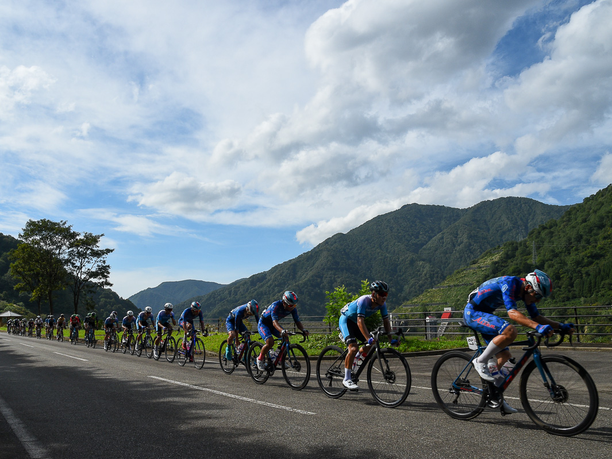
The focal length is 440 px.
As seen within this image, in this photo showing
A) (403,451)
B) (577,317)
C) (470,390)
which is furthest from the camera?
(577,317)

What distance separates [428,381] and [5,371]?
11744 mm

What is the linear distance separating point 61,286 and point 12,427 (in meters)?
53.0

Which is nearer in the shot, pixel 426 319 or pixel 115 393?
pixel 115 393

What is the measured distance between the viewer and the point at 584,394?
466cm

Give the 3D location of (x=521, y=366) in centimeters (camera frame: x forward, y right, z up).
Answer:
(539, 263, -168)

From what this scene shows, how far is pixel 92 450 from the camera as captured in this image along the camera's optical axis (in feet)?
15.7

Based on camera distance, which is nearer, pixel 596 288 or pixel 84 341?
pixel 84 341

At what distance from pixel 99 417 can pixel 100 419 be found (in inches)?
3.6

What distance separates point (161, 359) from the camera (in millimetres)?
16387

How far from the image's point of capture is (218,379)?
1031 centimetres

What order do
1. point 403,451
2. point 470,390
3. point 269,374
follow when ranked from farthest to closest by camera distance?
point 269,374 → point 470,390 → point 403,451

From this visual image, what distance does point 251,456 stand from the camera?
4.41 m

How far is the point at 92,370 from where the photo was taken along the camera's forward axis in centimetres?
1241

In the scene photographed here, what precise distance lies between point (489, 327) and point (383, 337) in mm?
10833

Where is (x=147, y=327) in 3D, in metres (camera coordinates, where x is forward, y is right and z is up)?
(17.94, -6.46, -4.03)

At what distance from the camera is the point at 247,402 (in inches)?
283

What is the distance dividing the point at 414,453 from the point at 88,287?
55.6 m

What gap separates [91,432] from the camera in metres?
5.54

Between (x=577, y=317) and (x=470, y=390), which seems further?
(x=577, y=317)

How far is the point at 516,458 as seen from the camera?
4178mm

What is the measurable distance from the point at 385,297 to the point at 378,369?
116 cm

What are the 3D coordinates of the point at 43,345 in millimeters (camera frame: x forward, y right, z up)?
(26199, -15651, -6950)
